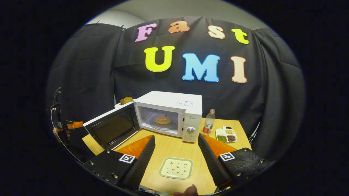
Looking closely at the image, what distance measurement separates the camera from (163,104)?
475 millimetres

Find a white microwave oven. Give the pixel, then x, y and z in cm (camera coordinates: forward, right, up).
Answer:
[174,109], at (44.4, -0.2, -5.5)

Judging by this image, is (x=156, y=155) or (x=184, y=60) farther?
(x=184, y=60)

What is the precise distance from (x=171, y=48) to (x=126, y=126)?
79.6 cm

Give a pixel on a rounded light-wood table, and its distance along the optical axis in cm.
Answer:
(174, 148), 42.5 cm

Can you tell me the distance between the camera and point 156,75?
2.606ft

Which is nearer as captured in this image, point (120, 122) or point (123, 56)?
point (120, 122)

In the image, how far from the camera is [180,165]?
0.307 meters

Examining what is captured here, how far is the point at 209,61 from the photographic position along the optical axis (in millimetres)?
618

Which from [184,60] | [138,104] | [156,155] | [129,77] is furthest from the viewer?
[129,77]

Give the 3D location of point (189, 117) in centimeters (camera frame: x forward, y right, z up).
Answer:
(40.0, 7.1, -9.8)

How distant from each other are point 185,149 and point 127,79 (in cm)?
95.2

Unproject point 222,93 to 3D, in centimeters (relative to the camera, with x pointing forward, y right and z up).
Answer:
(66.0, 40.2, 6.1)

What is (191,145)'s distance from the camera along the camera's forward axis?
0.446m

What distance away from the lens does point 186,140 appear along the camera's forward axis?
0.461 metres

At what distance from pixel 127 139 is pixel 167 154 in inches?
10.95

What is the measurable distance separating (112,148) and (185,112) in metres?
0.494

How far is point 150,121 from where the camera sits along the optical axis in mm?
604

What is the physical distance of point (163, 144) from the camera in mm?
451
